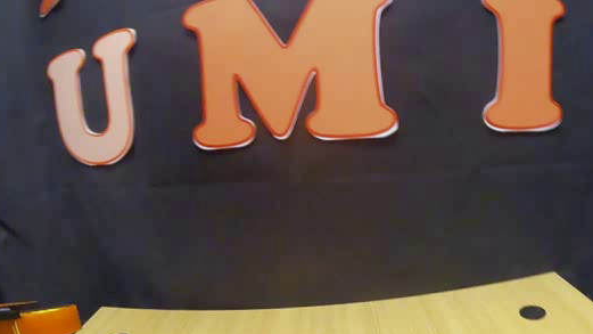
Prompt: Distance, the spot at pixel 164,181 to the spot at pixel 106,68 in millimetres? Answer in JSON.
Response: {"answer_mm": 289}

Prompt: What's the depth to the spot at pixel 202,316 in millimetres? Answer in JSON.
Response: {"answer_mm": 717}

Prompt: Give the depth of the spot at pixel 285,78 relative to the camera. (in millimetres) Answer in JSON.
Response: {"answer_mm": 600}

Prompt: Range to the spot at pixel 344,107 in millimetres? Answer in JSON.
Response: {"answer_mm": 603}

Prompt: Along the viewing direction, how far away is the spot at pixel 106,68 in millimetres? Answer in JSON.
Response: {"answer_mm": 643}

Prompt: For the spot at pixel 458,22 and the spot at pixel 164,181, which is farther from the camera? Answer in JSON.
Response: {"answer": "spot at pixel 164,181"}

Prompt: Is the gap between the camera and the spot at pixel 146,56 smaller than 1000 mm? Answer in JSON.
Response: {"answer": true}

